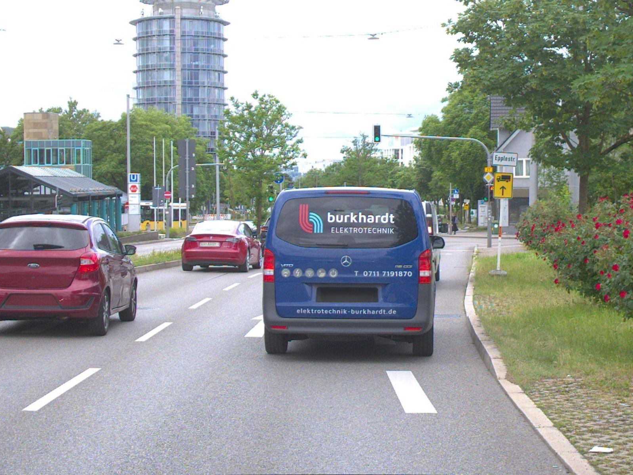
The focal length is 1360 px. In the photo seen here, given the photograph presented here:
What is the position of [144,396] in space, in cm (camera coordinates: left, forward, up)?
(148, 1165, -135)

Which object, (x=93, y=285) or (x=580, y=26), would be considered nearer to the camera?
(x=93, y=285)

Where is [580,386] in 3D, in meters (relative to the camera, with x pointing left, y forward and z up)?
(-2.39, 12.26, -1.34)

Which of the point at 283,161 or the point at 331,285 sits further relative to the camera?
the point at 283,161

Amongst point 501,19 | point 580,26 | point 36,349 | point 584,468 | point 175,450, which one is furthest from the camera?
point 501,19

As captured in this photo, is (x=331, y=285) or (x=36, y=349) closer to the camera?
(x=331, y=285)

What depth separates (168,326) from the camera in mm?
18897

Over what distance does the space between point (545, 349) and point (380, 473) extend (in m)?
6.25

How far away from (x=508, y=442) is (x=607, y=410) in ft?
5.47

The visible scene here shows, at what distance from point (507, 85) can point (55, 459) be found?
2206cm

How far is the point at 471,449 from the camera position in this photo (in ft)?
30.2

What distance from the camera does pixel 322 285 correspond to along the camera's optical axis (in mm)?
13959

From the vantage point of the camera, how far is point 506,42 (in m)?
30.8

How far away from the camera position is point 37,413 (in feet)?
34.5

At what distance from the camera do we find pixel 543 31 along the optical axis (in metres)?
27.9

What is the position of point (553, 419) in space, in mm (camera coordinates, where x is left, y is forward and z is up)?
(-1782, 10204, -1362)

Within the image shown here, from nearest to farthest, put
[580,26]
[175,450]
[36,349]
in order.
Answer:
[175,450], [36,349], [580,26]

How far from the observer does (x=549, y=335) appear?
16.7 metres

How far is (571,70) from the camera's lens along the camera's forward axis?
93.3ft

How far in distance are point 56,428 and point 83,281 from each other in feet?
21.1

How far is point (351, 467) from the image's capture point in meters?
8.44

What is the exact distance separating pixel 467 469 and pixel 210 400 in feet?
11.6

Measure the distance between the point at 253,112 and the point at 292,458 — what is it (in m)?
56.9
